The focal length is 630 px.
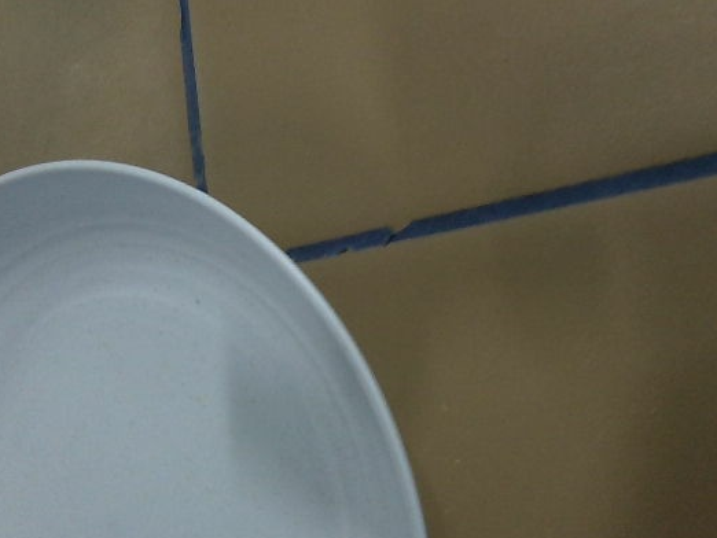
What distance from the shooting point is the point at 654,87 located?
0.925 feet

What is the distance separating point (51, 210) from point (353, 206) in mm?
186

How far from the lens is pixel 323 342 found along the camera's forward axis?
17.1 centimetres

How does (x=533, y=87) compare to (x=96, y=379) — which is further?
(x=533, y=87)

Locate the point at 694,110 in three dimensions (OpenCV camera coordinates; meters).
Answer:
(0.147, -0.069, 0.274)

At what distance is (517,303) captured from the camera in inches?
12.00

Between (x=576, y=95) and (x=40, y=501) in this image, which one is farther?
(x=576, y=95)

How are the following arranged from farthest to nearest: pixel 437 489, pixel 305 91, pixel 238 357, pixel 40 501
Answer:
pixel 305 91
pixel 437 489
pixel 40 501
pixel 238 357

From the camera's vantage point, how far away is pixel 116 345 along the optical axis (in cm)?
19.9

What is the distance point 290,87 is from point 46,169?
0.721ft

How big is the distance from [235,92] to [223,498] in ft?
0.912

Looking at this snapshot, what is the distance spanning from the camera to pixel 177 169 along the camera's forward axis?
0.417 meters

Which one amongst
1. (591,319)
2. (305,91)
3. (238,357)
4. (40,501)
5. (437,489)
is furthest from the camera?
(305,91)

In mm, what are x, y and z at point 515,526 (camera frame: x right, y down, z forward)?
(74, 121, 299)

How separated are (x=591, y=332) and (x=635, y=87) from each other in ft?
0.373

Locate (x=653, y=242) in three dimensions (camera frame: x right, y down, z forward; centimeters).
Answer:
(13.0, -1.2, 27.7)

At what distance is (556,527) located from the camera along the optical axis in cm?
29.0

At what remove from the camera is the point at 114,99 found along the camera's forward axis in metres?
0.451

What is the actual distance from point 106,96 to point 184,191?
0.328 meters

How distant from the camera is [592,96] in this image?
0.963 ft

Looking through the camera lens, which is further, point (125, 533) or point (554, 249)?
point (554, 249)

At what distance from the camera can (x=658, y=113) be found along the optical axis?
0.280 m

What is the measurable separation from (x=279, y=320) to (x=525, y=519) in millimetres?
187
